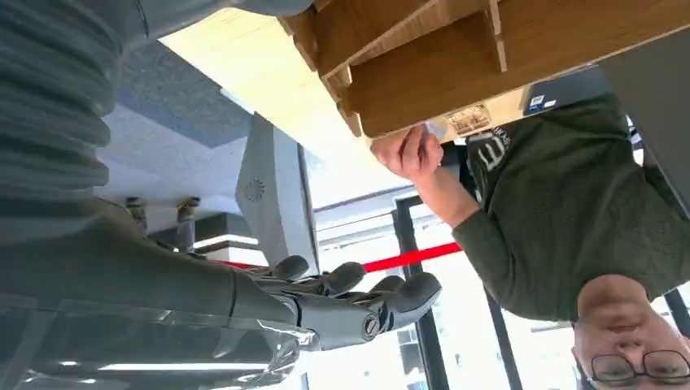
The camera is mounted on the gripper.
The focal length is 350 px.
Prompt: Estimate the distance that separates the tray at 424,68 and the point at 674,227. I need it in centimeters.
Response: Roughly 71.7cm.

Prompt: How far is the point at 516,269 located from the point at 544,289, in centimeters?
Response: It's about 6.5cm.

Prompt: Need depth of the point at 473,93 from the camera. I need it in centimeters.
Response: I'd say 22.1cm.

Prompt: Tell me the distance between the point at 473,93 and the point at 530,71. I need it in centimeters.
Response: About 3.4cm, straight-line.

